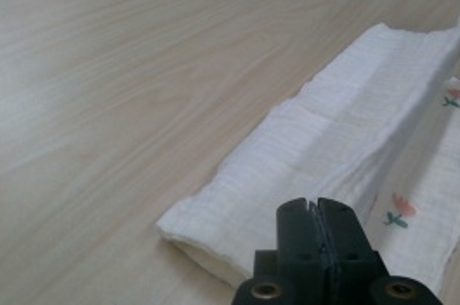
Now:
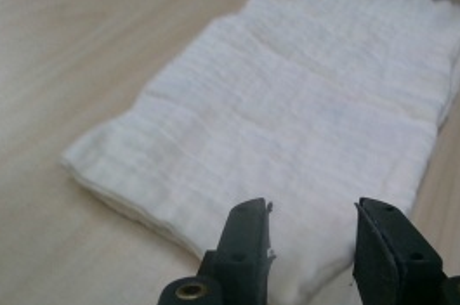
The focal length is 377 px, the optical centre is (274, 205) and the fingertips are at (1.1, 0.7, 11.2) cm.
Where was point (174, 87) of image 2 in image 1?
[245, 156]
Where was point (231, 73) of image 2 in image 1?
[291, 140]
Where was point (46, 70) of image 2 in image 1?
[146, 148]
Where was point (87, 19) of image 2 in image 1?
[175, 102]
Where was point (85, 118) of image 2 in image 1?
[176, 188]
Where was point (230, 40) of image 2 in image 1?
[289, 118]
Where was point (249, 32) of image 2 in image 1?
[305, 109]
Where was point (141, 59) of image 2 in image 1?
[217, 134]
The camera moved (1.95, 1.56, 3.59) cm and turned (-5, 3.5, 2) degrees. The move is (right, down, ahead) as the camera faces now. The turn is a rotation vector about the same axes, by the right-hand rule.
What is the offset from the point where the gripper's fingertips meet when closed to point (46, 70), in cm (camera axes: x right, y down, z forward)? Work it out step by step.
Same point in image 1: (146, 148)
Lens distortion: small
Corrected for the turn = (146, 148) rotated by (5, -3.5, -2) degrees = (115, 117)
Parallax in x = 115 - 46 = 69 px
Pixels from centre = 115 - 274 = -159 px
Depth = (focal length × move right - pixels from centre × move ahead) / parallax = (377 × 1.95 - (-159) × 3.59) / 69 = (735.15 - (-570.81)) / 69 = 1305.96 / 69 = 18.9 cm
Right of the camera = (x - centre x) × depth / focal length = (46 - 274) × 18.9 / 377 = -11.4 cm
Down from the camera = (y - centre y) × depth / focal length = (70 - 205) × 18.9 / 377 = -6.8 cm
Offset = (right, down, depth) - fingertips = (-11.4, -6.8, 18.9) - (1.1, 0.7, 11.2) = (-12.5, -7.5, 7.7) cm
Would the fingertips close on that exact spot? no
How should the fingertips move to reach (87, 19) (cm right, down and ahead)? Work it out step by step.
Same point in image 1: (175, 102)
Lens distortion: small
Corrected for the turn = (175, 102) rotated by (5, -3.5, -2) degrees = (142, 68)
Parallax in x = 142 - 87 = 55 px
Pixels from centre = 142 - 274 = -132 px
Depth = (focal length × move right - pixels from centre × move ahead) / parallax = (377 × 1.95 - (-132) × 3.59) / 55 = (735.15 - (-473.88)) / 55 = 1209.03 / 55 = 22.0 cm
Right of the camera ≈ -11.0 cm
Down from the camera ≈ -11.0 cm
Offset = (right, down, depth) - fingertips = (-11.0, -11.0, 22.0) - (1.1, 0.7, 11.2) = (-12.1, -11.7, 10.8) cm
Would the fingertips close on that exact spot? no
